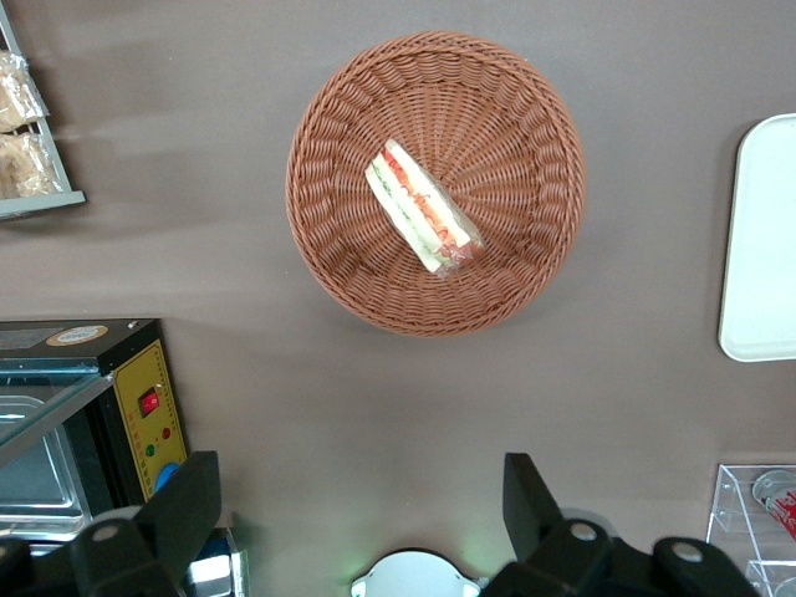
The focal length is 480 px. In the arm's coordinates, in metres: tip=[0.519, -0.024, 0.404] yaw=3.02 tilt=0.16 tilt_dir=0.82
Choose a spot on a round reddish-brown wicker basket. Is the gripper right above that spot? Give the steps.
Round reddish-brown wicker basket: pixel (336, 149)
Spot straight below the gripper: (421, 248)
Offset right in the picture ≈ -0.088 m
Offset up in the picture ≈ 0.107 m
Picture right, in the arm's axes = (cos(yaw), sin(yaw)) = (cos(3.02), sin(3.02)) = (-0.993, 0.121)
Picture up, in the arm's axes = (-sin(yaw), cos(yaw)) = (-0.121, -0.993)
Move = offset right * picture right + offset up * picture up = -0.088 * (-0.993, 0.121) + 0.107 * (-0.121, -0.993) = (0.074, -0.117) m
Goal = tip + move = (0.519, -0.024) + (0.074, -0.117) = (0.593, -0.141) m
Distance to move = sqrt(0.074^2 + (-0.117)^2) = 0.138 m
Lined up (within 0.02 m)? 0.138 >= 0.02, so no
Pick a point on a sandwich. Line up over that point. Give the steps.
Sandwich: pixel (419, 208)
Spot straight below the gripper: (421, 248)
Offset right in the picture ≈ 0.003 m
Offset up in the picture ≈ 0.054 m
Picture right, in the arm's axes = (cos(yaw), sin(yaw)) = (cos(3.02), sin(3.02)) = (-0.993, 0.121)
Picture up, in the arm's axes = (-sin(yaw), cos(yaw)) = (-0.121, -0.993)
Move = offset right * picture right + offset up * picture up = 0.003 * (-0.993, 0.121) + 0.054 * (-0.121, -0.993) = (-0.010, -0.053) m
Goal = tip + move = (0.519, -0.024) + (-0.010, -0.053) = (0.509, -0.077) m
Distance to move = sqrt((-0.010)^2 + (-0.053)^2) = 0.054 m
Lined up before moving (within 0.02 m)? 0.054 >= 0.02, so no
